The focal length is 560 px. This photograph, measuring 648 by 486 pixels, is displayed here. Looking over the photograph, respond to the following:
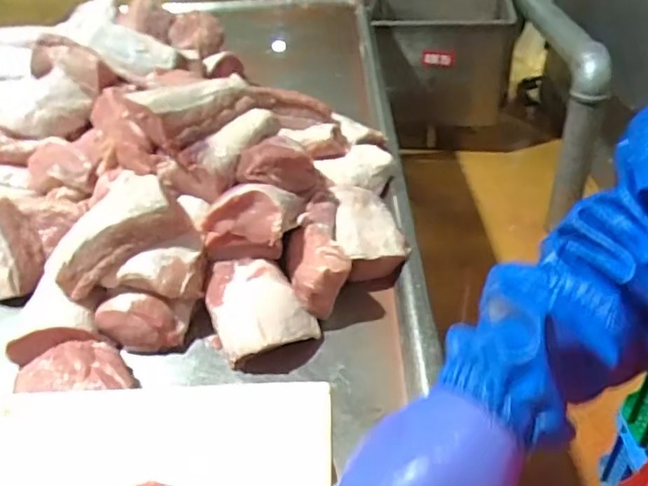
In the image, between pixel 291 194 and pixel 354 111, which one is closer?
pixel 291 194

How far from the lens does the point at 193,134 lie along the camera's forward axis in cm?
82.3

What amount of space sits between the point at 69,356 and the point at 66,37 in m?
0.739

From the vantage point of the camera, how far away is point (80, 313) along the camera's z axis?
69.5 cm

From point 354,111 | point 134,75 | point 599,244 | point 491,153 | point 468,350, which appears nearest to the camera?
point 468,350

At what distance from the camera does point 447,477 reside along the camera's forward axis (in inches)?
10.70

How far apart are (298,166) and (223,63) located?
59.3 cm

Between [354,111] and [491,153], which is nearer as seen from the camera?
[354,111]

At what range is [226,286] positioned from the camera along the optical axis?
0.724 m

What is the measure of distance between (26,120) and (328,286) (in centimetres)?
67.4

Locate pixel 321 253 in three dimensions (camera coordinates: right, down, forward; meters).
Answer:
(-0.003, 0.014, 0.723)

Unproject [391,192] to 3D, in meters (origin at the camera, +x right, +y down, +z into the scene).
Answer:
(0.116, -0.087, 0.963)

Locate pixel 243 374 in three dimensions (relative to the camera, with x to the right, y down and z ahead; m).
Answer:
(-0.098, 0.160, 0.676)

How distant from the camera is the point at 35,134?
3.338ft

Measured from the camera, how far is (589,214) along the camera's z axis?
35.3 cm

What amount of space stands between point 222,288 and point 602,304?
1.670 feet

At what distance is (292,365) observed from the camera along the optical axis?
0.683 meters

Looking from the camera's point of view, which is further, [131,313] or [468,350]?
[131,313]

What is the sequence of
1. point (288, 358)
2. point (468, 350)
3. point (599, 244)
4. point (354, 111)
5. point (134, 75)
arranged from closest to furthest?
1. point (468, 350)
2. point (599, 244)
3. point (288, 358)
4. point (134, 75)
5. point (354, 111)

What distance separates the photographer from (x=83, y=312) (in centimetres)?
69.6

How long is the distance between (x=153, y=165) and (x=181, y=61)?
38.2 centimetres

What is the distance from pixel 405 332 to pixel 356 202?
24.7cm

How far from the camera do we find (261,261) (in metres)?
0.746
